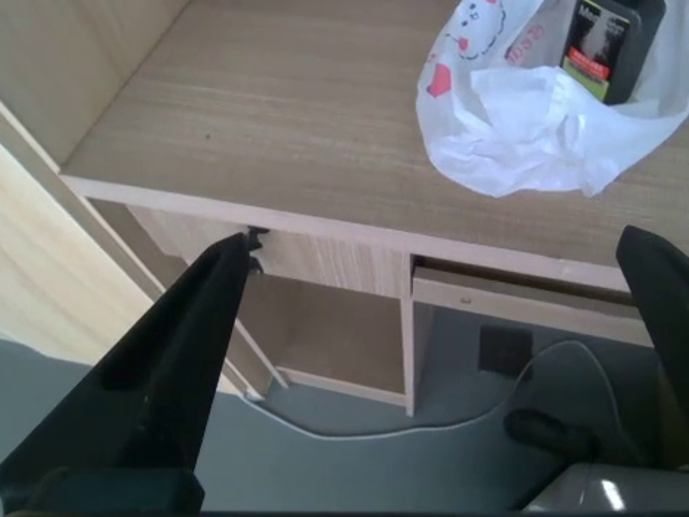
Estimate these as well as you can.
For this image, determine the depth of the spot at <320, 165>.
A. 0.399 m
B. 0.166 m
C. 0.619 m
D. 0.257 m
A

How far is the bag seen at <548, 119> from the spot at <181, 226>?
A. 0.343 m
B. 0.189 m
A

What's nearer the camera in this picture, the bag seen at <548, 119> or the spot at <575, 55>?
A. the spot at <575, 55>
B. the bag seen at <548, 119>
B

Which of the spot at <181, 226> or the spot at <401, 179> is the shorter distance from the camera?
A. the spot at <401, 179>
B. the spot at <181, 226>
A

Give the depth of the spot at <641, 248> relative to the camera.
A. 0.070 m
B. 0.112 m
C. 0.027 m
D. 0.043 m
B

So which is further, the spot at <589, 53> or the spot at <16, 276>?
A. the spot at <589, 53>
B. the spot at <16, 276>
B

